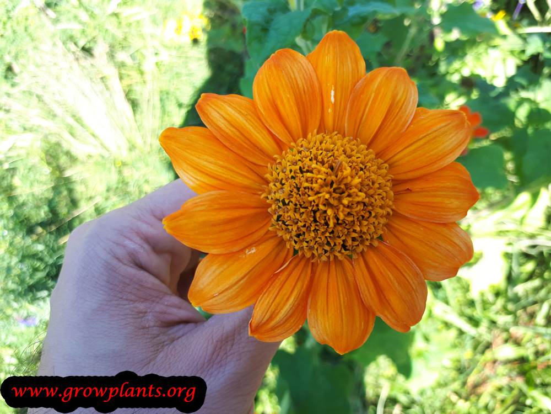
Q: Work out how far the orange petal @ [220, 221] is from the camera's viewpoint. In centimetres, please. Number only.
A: 11.9
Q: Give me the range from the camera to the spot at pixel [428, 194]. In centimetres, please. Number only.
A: 12.3
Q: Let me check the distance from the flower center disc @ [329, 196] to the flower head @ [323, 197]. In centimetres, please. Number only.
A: 0.2
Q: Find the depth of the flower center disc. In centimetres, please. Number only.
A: 12.1
